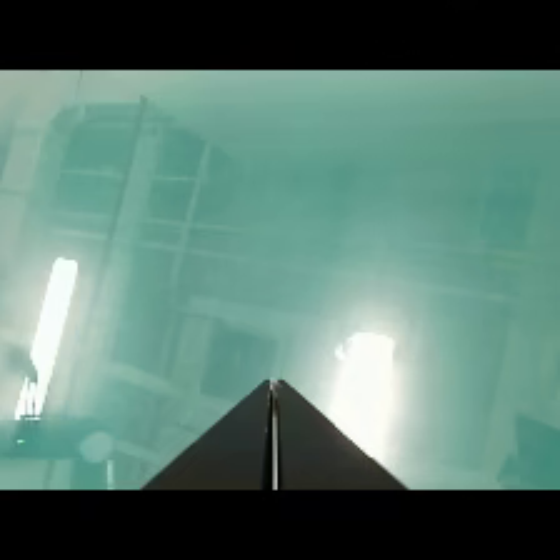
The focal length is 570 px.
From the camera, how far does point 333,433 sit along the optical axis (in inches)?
5.16

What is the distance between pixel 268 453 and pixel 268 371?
31.1 centimetres

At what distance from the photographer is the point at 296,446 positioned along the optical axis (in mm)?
133

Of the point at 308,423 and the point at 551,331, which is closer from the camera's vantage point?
the point at 308,423

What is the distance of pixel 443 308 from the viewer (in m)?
0.376

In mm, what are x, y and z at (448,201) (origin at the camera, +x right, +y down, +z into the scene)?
(137, -73, 382)

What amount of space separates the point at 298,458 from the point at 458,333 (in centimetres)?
27.1

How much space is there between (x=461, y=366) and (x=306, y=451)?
27.1cm

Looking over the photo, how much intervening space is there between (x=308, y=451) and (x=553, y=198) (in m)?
0.302

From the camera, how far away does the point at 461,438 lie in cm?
35.9

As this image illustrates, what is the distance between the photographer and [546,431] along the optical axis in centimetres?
33.7

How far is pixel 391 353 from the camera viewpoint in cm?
38.8

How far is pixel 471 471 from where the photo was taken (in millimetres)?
354

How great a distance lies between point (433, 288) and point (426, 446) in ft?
0.337

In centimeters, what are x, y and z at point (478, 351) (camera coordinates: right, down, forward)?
(14.9, 2.5, 36.2)

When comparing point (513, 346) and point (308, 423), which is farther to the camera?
point (513, 346)

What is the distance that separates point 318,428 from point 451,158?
30.7cm

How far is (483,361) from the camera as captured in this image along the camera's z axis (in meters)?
0.360

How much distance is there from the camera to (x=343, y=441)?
0.419 feet

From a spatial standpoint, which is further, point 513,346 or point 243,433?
point 513,346

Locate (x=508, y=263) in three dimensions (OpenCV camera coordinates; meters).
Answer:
(0.167, -0.030, 0.360)
